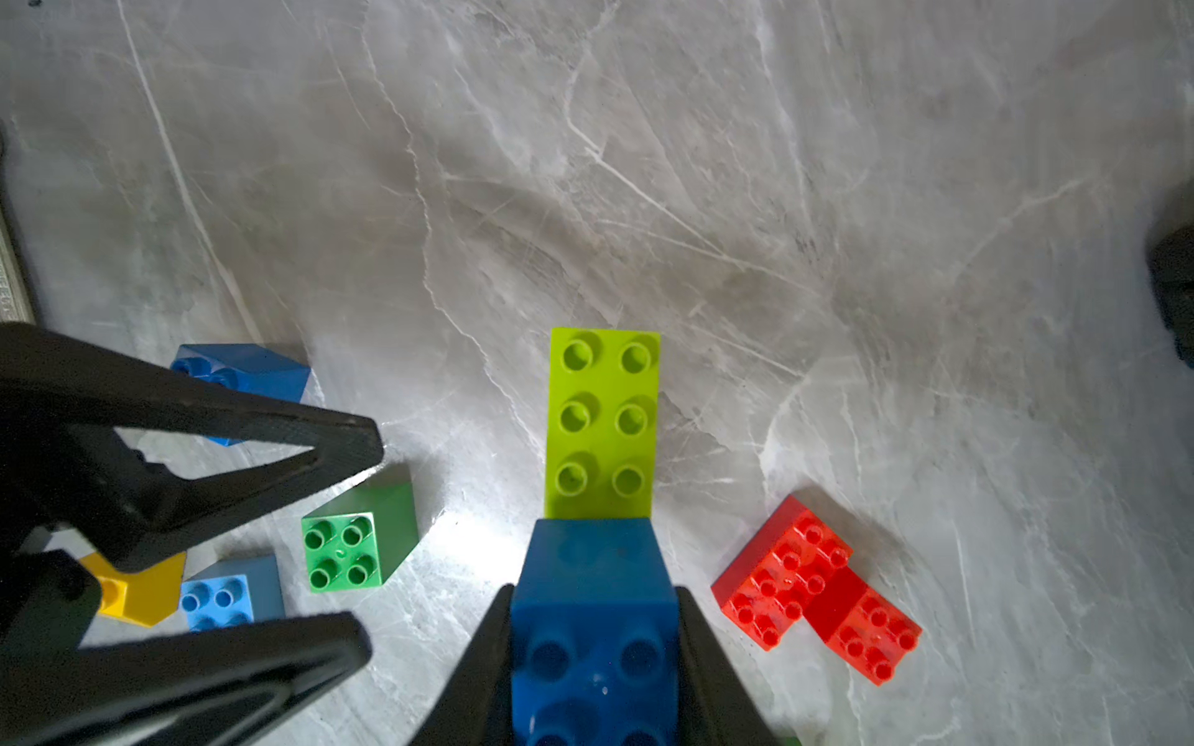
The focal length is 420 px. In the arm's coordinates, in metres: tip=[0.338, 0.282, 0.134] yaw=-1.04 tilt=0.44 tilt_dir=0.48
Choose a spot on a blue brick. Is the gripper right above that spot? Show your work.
Blue brick: at (591, 555)
Where the gripper would land: (597, 611)
Offset right in the image ≈ -0.002 m
Offset up in the image ≈ 0.010 m
Image right, in the arm's axes = (cos(yaw), sin(yaw)) = (cos(-1.04), sin(-1.04)) = (0.506, -0.862)
Image up, in the arm's axes = (-sin(yaw), cos(yaw)) = (0.862, 0.506)
Move = offset right × image right + offset up × image up = -0.002 × (0.506, -0.862) + 0.010 × (0.862, 0.506) = (0.008, 0.007) m
Target = tip + move = (0.338, 0.282) + (0.008, 0.007) = (0.346, 0.289) m
Length of the move = √(0.008² + 0.007²) = 0.011 m
Lined up (within 0.02 m)? 0.011 < 0.02, so yes
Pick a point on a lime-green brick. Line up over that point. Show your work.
Lime-green brick: at (604, 419)
Where the gripper would land: (597, 611)
Offset right in the image ≈ 0.002 m
Offset up in the image ≈ 0.037 m
Image right, in the arm's axes = (cos(yaw), sin(yaw)) = (cos(-1.04), sin(-1.04)) = (0.506, -0.862)
Image up, in the arm's axes = (-sin(yaw), cos(yaw)) = (0.862, 0.506)
Move = offset right × image right + offset up × image up = 0.002 × (0.506, -0.862) + 0.037 × (0.862, 0.506) = (0.033, 0.017) m
Target = tip + move = (0.338, 0.282) + (0.033, 0.017) = (0.371, 0.299) m
Length of the move = √(0.033² + 0.017²) = 0.037 m
Lined up already (within 0.02 m)? 0.037 ≥ 0.02, so no
